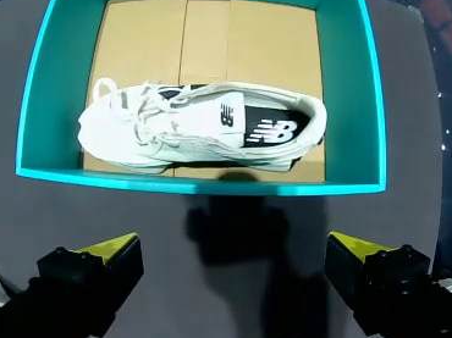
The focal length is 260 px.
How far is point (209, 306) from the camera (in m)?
0.325
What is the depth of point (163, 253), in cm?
33.0
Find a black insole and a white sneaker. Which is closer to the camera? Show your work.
Black insole: pixel (268, 126), depth: about 30.6 cm
White sneaker: pixel (148, 127), depth: about 25.5 cm
Compare the depths: 25.5 < 30.6
Answer: white sneaker
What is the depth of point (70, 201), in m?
0.326
